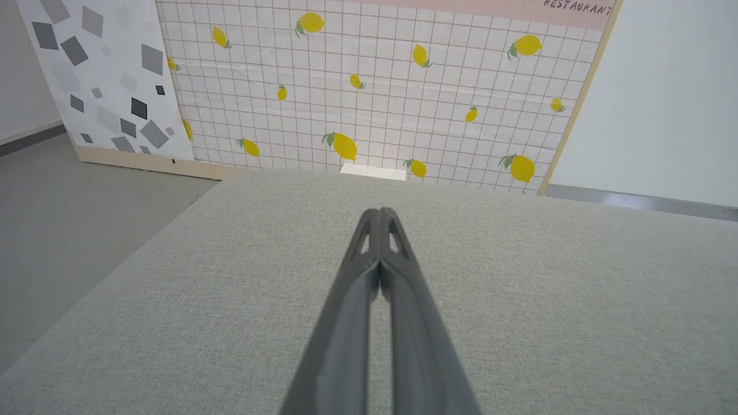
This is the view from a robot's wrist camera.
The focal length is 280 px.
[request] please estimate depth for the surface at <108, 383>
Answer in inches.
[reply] About 7.1 inches from the camera.
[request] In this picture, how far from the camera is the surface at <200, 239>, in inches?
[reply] Its depth is about 12.2 inches.
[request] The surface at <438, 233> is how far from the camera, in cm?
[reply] The depth is 32.4 centimeters.
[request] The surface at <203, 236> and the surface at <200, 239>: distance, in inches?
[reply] I'd say 0.2 inches.
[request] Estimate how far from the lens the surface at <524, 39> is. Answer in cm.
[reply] The depth is 71.8 centimeters.
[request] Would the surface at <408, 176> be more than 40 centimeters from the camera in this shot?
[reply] Yep
